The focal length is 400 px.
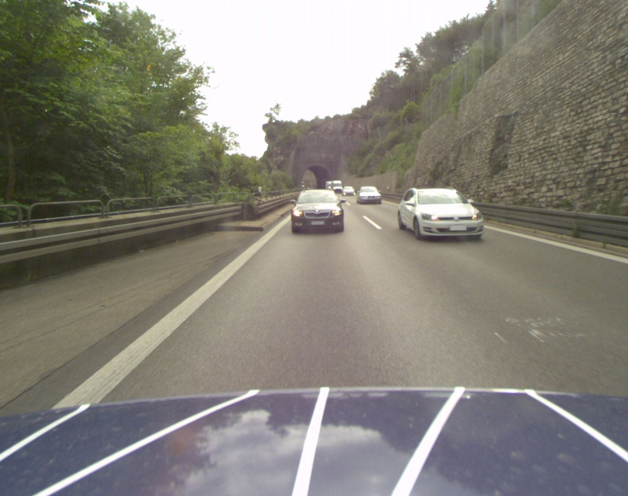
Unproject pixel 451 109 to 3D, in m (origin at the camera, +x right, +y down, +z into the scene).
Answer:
(9.88, -9.91, 27.21)

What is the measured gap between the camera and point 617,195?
30.9 feet

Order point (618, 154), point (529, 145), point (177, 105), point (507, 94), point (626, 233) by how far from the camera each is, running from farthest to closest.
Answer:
point (507, 94), point (177, 105), point (529, 145), point (618, 154), point (626, 233)

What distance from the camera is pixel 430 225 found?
1211cm

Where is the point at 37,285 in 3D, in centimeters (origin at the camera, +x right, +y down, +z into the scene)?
(-475, 60, 719)

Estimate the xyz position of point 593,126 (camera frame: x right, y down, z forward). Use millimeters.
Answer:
(7809, -3396, 10565)

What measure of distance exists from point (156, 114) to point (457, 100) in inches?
777

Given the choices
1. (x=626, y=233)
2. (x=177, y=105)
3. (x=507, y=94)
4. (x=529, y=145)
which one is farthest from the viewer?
(x=507, y=94)

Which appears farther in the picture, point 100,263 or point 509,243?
point 509,243

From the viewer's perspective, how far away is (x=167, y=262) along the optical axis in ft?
30.7

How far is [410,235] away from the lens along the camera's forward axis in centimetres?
1269

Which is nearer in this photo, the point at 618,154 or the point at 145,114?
the point at 618,154

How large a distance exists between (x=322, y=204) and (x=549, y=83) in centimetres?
1002

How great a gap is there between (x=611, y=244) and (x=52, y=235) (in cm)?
1152

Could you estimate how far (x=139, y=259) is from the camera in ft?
32.2

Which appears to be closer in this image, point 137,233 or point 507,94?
point 137,233

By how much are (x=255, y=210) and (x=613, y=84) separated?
12512mm

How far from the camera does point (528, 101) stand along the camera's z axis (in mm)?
14597

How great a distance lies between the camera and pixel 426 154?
3238 cm

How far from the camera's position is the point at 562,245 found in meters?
9.89

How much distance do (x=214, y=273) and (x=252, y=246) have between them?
3302mm

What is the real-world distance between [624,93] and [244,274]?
411 inches

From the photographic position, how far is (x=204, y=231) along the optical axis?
13420 mm
